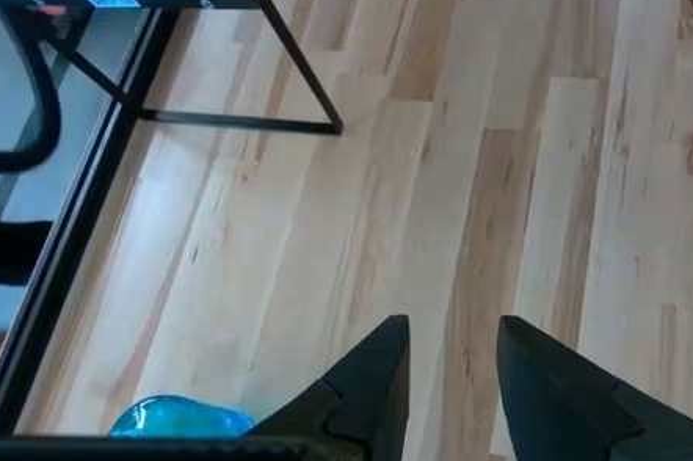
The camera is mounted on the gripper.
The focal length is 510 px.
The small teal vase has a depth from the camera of 28.2 cm.
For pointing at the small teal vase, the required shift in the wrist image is down.
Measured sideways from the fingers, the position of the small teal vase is 15.0 cm to the left.
